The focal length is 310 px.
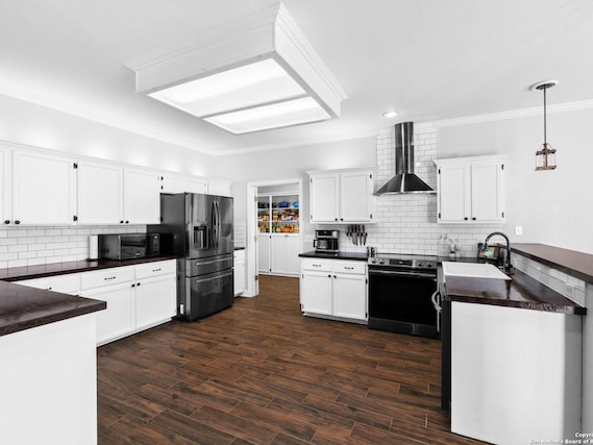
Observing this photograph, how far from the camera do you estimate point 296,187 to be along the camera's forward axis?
25.5ft

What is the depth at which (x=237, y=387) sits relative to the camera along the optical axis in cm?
257

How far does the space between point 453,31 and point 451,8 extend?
29 centimetres

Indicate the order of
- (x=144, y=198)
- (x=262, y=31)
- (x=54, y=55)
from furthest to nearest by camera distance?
(x=144, y=198), (x=54, y=55), (x=262, y=31)

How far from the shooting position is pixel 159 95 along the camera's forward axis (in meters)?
2.62

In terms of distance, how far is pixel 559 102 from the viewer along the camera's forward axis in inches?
148

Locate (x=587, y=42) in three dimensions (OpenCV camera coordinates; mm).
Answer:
(2223, -1381, 2477)

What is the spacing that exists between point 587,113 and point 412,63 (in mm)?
2527

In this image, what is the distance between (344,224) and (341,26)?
304cm

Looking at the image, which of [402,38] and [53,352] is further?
[402,38]

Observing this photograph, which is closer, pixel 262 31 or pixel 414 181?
pixel 262 31

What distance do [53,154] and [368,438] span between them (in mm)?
3801

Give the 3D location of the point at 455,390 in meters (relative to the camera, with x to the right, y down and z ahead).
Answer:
(1.03, 1.09, 2.06)

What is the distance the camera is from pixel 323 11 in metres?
2.05

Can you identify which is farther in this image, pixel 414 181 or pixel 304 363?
pixel 414 181

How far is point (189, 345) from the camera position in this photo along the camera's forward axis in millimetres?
3410

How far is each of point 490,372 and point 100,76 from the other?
391 cm

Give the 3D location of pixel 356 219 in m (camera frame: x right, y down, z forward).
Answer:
(0.85, -0.04, 4.46)

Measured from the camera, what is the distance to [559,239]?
12.6 ft

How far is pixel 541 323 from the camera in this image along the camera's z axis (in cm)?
190

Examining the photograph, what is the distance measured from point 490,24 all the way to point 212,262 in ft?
13.0

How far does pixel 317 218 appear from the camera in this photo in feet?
15.4

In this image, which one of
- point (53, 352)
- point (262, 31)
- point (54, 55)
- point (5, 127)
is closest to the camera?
point (53, 352)
